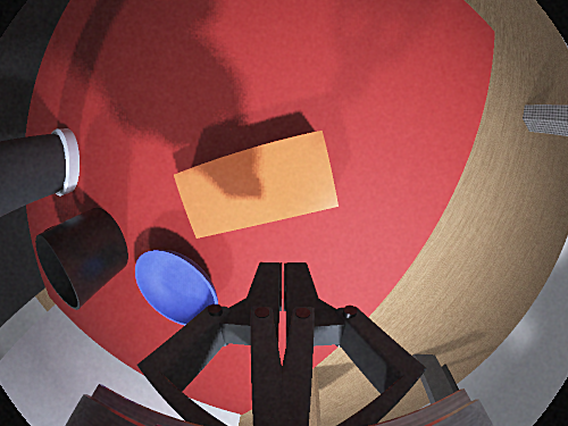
Input: Estimate, in the real 3D scene, the distance from the mug @ (82, 255) to the block @ (258, 185). Round it.
Output: It comes to 18 centimeters.
Input: At what distance from the camera does the bowl @ (174, 284) appear? Round it.
Output: Maybe 20 centimeters.
Input: What's the length of the vector from the bowl @ (174, 284) to the point at (180, 218)? Round it.
Output: They're about 8 centimeters apart.
Input: How far apart are the point at (216, 359) and the point at (197, 170) in real space, point to point? Round it.
Output: It's about 28 centimeters.
Input: Which one is deeper in the image, the point at (270, 108) or the point at (180, 218)?
Output: The point at (180, 218), it's more distant.
Input: Report the depth value at the block @ (258, 185). Round it.
Output: I'd estimate 13 centimeters.
Input: I'd like the distance from the camera to the mug @ (82, 255). Round it.
Output: Looks like 12 centimeters.
Input: Camera-to-point at (422, 116) range? Round it.
Output: Estimated at 14 centimeters.
